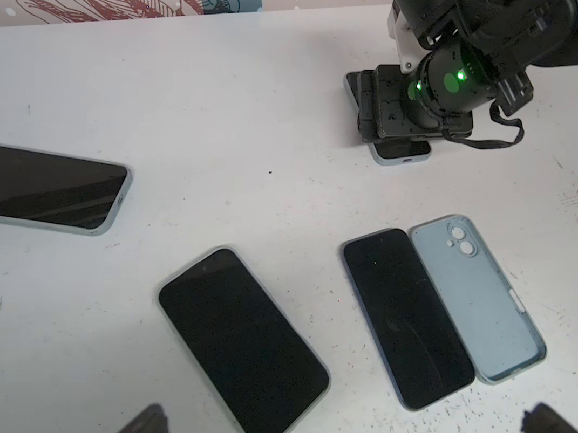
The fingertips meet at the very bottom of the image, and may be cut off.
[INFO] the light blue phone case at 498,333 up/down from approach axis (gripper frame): 16 cm down
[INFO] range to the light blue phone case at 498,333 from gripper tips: 29 cm
